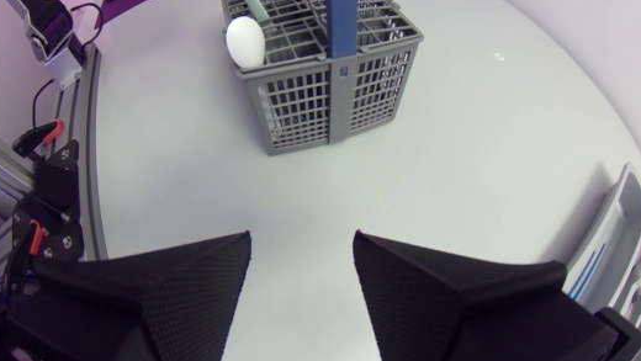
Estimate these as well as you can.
camera-to-pixel (293, 319) minus camera-to-spoon at (245, 40)?
62mm
Along the viewing direction, how far away is pixel (441, 110)?
310mm
From the camera, how far is pixel (100, 77)?
363mm
Who's farther from the camera here, pixel (525, 30) or pixel (491, 192)?
pixel (525, 30)
please estimate depth for pixel (319, 95)
215mm
What is the distance between the camera and pixel (535, 116)?
310mm
